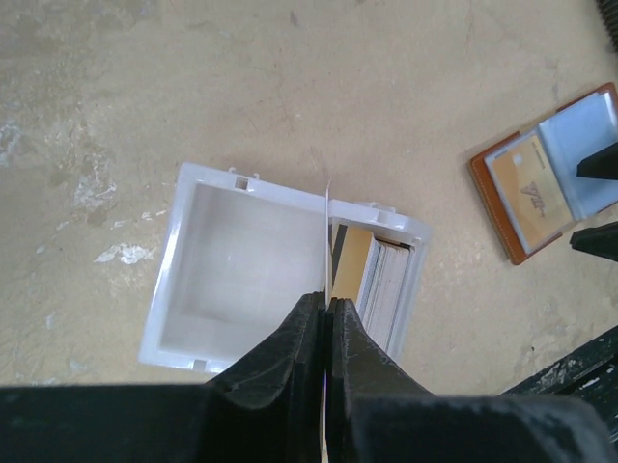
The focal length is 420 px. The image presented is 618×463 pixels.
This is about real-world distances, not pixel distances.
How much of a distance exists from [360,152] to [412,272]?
0.350 ft

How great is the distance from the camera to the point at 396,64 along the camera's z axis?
333 mm

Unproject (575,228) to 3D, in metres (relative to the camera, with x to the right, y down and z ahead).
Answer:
(0.248, -0.003, 0.362)

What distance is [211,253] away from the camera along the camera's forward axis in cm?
32.8

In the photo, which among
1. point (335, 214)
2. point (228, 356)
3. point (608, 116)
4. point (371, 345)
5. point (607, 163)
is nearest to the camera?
point (371, 345)

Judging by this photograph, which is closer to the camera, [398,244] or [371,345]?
[371,345]

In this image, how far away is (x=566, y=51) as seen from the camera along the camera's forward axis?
34.8 centimetres

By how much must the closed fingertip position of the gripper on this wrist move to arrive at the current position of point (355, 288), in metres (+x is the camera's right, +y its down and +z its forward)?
(0.026, 0.014, 0.138)

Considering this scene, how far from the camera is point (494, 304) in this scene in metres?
0.359

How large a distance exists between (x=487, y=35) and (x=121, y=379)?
0.406 meters

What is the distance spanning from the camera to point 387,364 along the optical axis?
0.083 meters

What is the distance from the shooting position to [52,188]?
313mm

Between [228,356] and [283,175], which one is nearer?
[228,356]

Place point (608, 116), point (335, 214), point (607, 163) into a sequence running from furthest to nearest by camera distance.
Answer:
point (608, 116) → point (607, 163) → point (335, 214)

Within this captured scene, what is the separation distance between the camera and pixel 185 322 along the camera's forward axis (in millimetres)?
317

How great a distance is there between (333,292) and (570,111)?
262mm

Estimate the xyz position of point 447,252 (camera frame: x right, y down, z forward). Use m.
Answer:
(0.121, 0.018, 0.350)

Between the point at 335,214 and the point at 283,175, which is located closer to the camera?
the point at 335,214

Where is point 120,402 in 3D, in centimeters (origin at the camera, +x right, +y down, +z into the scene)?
(-1.5, 1.3, 3.4)

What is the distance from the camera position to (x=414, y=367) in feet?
1.163

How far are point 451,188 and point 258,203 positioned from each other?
0.533ft

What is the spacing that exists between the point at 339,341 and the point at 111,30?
30.9 centimetres

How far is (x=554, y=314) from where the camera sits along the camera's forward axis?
1.203ft

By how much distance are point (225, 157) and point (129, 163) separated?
2.68 inches

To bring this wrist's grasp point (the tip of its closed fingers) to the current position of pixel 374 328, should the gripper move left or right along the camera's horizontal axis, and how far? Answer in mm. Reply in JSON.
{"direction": "right", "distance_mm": 39}

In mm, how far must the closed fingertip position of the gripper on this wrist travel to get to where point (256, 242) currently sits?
190

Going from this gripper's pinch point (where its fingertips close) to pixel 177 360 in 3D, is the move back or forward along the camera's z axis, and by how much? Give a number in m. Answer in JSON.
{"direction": "forward", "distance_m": 0.104}
